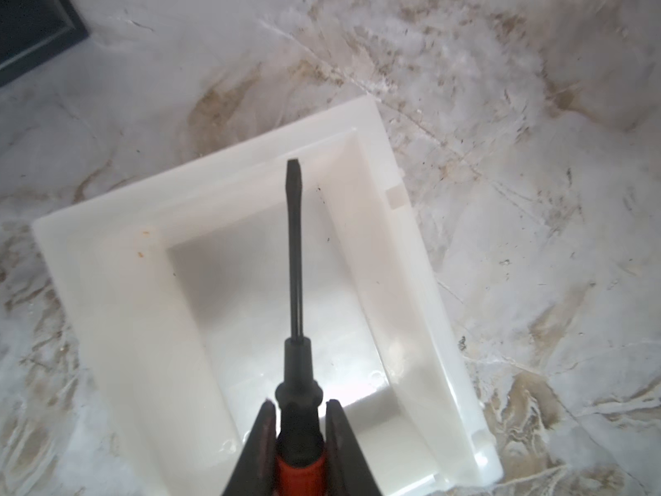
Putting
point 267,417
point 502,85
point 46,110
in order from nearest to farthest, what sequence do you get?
point 267,417 < point 46,110 < point 502,85

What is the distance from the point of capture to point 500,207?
196 mm

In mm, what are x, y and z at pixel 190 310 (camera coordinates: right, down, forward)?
(-83, 34, 154)

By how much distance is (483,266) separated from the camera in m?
0.193

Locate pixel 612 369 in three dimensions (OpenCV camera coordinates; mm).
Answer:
(193, 79, 212)

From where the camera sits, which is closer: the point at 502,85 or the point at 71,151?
the point at 71,151

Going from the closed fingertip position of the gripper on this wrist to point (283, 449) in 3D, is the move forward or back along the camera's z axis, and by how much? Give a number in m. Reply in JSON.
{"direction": "back", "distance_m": 0.024}

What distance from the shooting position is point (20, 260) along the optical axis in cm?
13.7

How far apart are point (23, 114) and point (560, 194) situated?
332 mm

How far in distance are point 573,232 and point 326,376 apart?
0.188 metres

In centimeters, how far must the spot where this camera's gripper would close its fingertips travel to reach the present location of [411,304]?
5.3

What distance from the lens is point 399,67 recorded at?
0.183 m

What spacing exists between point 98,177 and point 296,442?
0.168 meters

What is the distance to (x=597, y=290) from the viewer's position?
0.210 meters

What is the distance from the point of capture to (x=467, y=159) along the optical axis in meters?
0.192

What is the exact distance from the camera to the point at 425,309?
0.334ft

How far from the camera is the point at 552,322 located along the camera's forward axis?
0.203 meters

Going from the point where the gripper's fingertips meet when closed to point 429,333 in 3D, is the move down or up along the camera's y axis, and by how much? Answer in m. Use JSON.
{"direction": "up", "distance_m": 0.025}

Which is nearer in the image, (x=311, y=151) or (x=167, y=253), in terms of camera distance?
(x=311, y=151)

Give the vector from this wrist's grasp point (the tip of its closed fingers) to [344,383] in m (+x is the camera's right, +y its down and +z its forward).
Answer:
(0.019, 0.026, 0.082)

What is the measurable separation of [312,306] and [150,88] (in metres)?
0.153

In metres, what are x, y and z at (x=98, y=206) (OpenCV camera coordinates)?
(-0.073, -0.012, 0.080)

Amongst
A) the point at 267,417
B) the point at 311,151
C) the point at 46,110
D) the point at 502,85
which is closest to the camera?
the point at 267,417

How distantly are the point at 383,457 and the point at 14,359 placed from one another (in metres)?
0.214

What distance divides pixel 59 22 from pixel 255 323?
0.187m

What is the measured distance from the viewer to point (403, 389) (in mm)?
173

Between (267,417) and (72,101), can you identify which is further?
(72,101)
